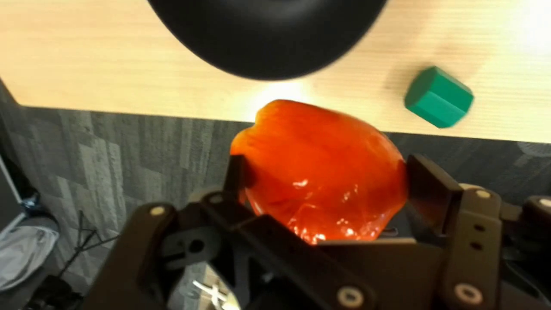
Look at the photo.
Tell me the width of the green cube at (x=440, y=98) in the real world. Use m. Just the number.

0.054

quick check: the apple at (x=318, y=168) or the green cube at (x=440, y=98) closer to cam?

apple

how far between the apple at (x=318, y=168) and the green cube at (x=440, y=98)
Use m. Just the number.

0.174

